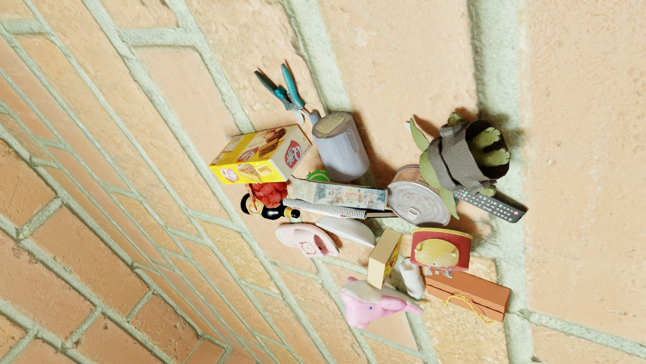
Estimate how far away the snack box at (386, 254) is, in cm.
107.1
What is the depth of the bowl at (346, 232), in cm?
107.1
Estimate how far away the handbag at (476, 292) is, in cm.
104.0
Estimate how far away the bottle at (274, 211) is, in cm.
122.0
